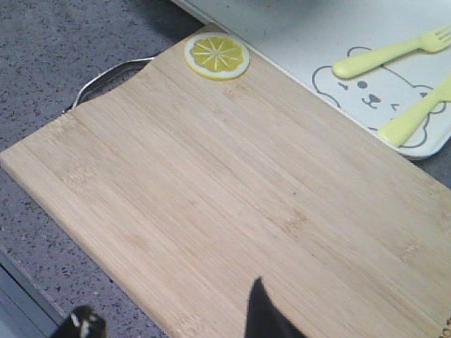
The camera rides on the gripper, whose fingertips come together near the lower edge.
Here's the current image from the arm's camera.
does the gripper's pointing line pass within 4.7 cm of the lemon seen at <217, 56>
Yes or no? no
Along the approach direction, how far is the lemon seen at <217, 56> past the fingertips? The lemon seen at <217, 56>: 332 mm.
